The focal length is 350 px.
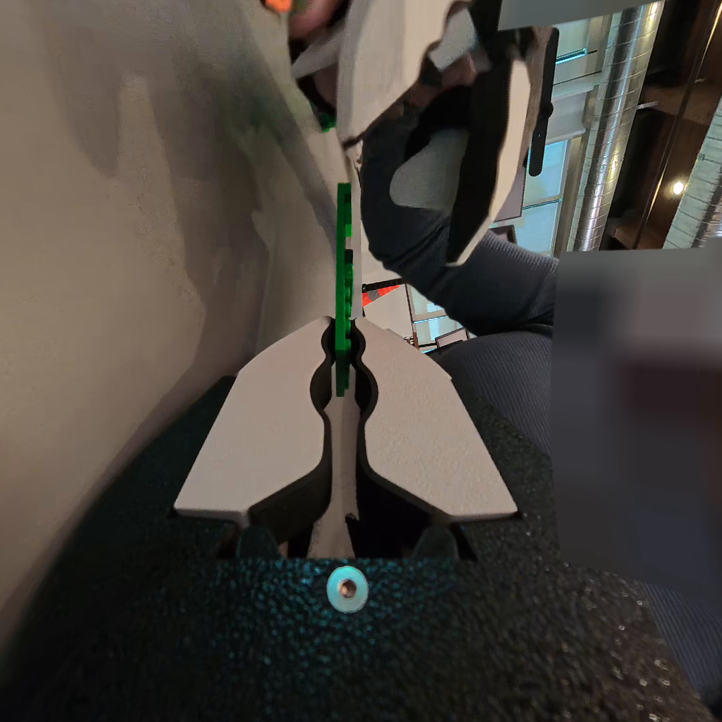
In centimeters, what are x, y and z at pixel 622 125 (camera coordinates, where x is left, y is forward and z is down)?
(-235.2, 323.3, -215.3)

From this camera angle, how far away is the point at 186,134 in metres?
0.12

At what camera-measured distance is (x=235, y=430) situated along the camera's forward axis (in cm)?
7.9

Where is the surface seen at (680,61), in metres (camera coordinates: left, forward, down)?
(-2.761, 3.098, -2.615)

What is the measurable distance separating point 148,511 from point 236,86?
201 mm

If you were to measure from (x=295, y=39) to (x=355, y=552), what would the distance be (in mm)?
287

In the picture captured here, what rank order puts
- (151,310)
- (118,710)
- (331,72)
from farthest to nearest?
(331,72) > (151,310) > (118,710)

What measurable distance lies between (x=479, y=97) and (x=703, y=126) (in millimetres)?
4241

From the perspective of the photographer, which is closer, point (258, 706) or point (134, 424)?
point (258, 706)

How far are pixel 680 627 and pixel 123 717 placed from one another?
336 millimetres

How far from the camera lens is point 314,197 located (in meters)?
0.32

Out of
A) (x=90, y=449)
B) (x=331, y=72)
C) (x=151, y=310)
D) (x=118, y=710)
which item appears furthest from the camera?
(x=331, y=72)

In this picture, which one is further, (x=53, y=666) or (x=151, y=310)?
(x=151, y=310)

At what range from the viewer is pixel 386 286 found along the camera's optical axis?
2.33 metres

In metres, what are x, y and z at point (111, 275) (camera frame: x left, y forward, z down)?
(0.059, 0.078, -0.020)

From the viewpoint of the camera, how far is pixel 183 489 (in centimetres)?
6.6

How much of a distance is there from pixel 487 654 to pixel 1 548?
0.07 m

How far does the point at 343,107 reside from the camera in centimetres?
9.3

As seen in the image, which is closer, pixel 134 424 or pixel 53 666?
pixel 53 666

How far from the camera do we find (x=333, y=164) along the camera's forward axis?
0.47 meters

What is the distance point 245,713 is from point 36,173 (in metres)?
0.09

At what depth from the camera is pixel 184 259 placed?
10.6cm

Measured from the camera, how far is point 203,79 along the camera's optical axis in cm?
13.6
